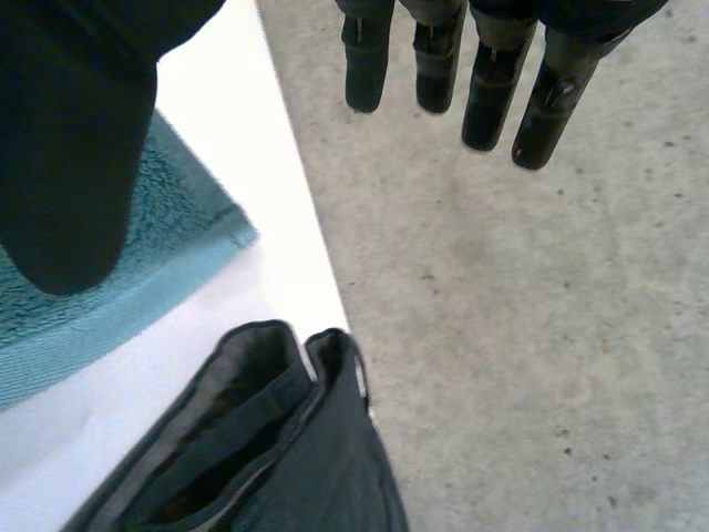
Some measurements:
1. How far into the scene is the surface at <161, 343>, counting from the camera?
204 mm.
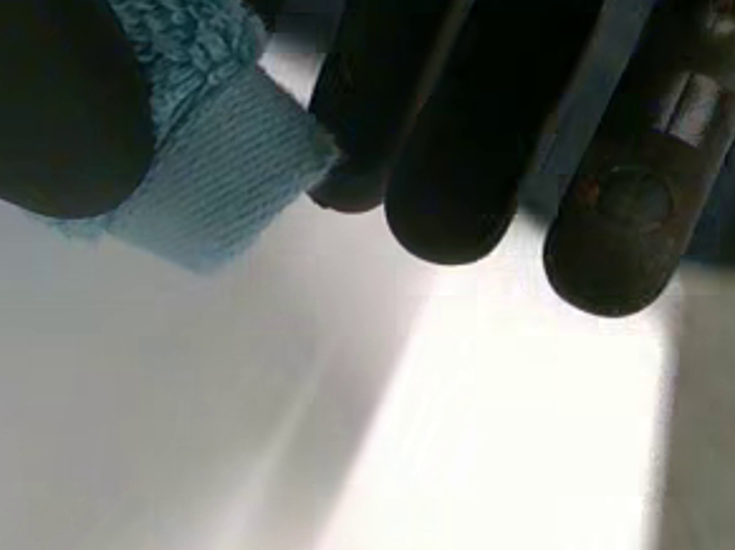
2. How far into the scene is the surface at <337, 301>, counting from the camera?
213 mm.
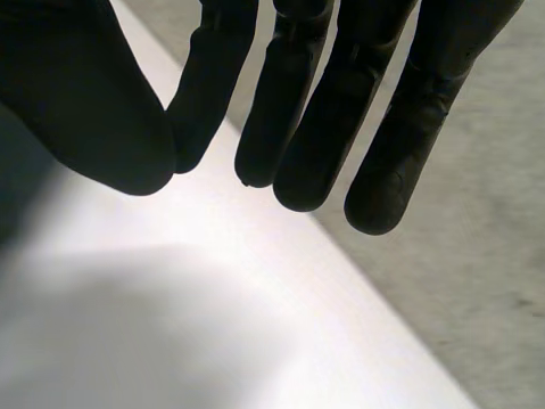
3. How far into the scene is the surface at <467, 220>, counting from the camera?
498 mm.
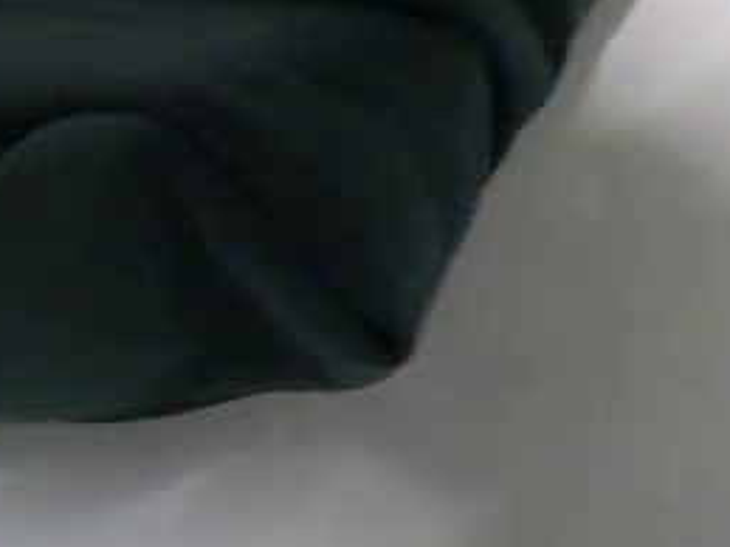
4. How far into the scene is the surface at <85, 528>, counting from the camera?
138 mm.
